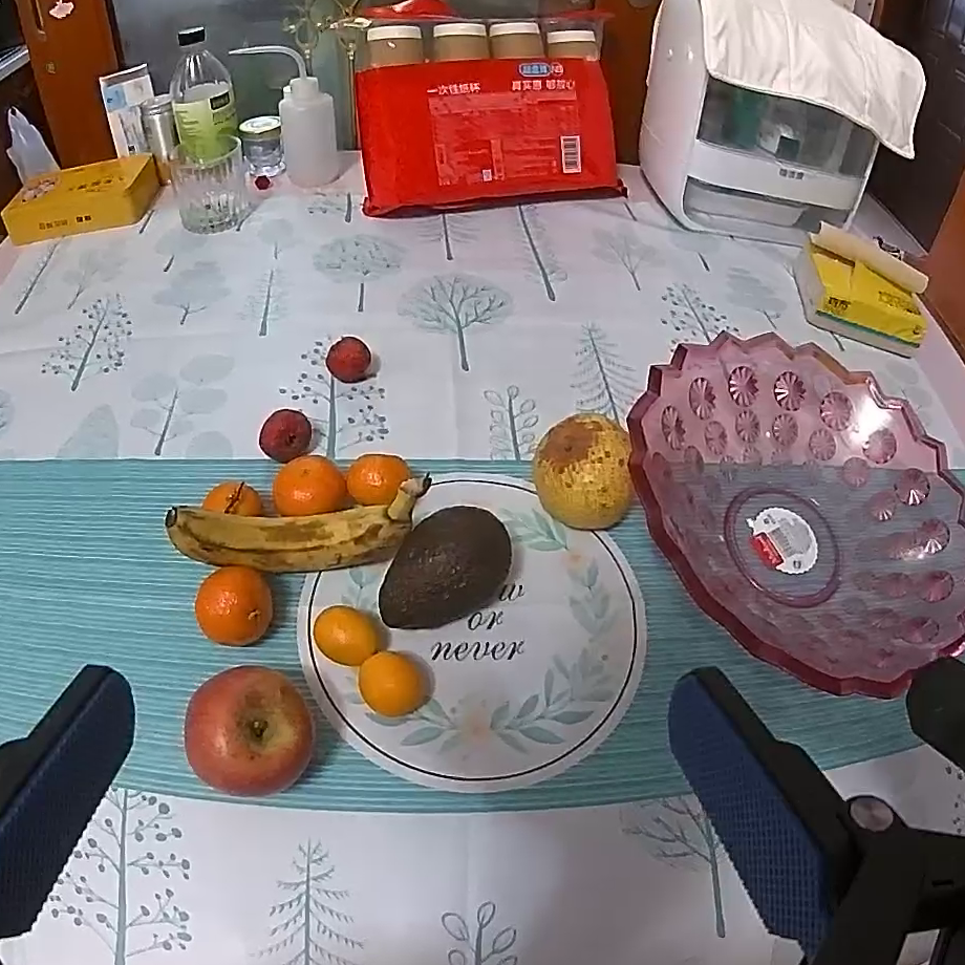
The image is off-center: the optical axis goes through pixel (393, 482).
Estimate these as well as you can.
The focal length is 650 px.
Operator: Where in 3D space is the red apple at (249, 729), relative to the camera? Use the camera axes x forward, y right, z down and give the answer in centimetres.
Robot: [27.8, -6.7, 11.0]
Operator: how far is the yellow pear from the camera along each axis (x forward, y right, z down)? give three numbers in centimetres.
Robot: [36.4, 10.9, -1.3]
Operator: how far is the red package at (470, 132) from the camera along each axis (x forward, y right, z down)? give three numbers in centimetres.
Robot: [57.0, 7.6, -35.7]
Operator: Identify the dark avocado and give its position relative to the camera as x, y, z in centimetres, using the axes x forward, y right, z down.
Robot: [33.6, 3.1, 3.8]
